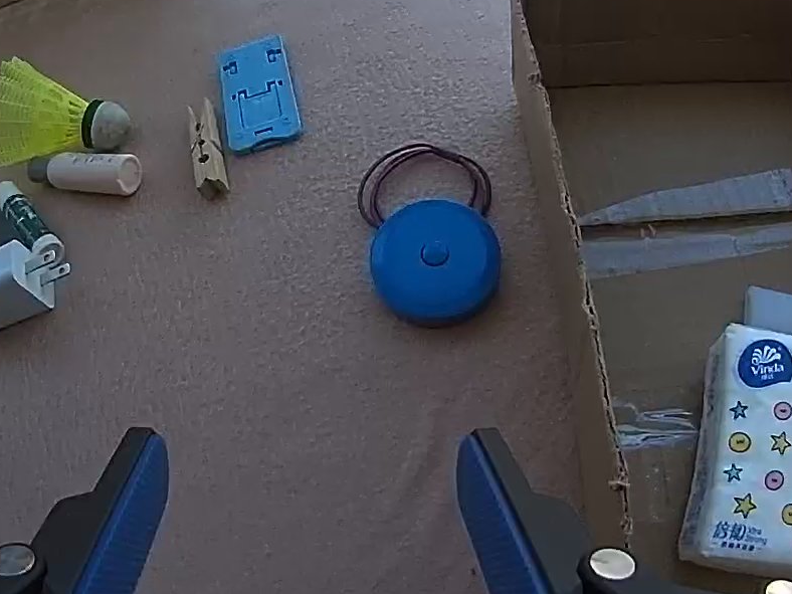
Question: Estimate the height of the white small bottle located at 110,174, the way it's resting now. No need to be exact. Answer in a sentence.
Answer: It's 2 centimeters tall.

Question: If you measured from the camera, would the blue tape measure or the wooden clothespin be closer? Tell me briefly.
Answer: The blue tape measure, it seems.

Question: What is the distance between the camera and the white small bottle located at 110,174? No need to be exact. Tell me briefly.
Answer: Close to 29 centimeters.

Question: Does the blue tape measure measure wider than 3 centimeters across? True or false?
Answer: true

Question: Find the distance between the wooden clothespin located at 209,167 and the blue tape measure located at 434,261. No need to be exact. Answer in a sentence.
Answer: The distance is about 12 centimeters.

